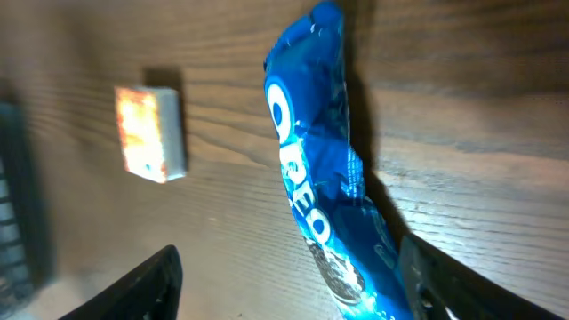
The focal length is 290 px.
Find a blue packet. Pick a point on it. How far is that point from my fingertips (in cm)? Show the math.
Where the fingertips would meet: at (281, 264), depth ≈ 9.5 cm
Blue packet: at (340, 221), depth ≈ 14.7 cm
Forward = object depth − fingertip depth = 14.7 − 9.5 = 5.2 cm
Right of the fingertips ≈ 3.0 cm
Down from the fingertips ≈ -0.3 cm
Total distance = √(forward² + right² + down²) = √(5.2² + 3.0² + (-0.3)²) = 6.0 cm
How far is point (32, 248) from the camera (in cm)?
46.9
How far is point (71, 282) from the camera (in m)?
0.486
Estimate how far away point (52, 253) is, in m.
0.500
